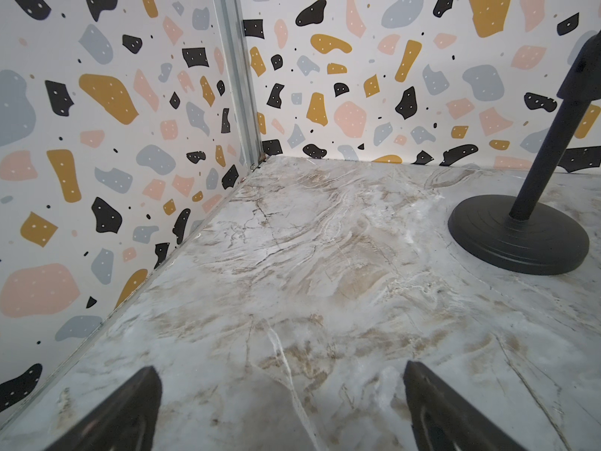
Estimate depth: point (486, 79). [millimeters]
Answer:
387 mm
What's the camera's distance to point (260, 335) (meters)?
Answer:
0.213 m
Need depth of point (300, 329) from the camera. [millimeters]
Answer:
215 mm
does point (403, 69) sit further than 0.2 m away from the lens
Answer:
yes
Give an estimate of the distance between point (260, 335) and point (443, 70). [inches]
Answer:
16.9 in
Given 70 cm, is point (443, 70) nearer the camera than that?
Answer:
yes
